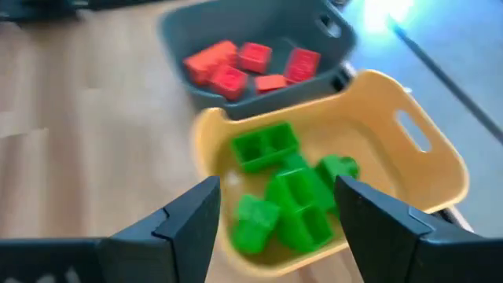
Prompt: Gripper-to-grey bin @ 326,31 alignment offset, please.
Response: right 79mm, up 75mm

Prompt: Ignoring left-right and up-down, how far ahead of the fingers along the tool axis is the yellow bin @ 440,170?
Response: 102mm

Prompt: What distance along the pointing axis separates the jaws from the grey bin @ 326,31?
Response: 257mm

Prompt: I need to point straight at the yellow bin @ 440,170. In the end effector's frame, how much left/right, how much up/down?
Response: right 150mm, down 44mm

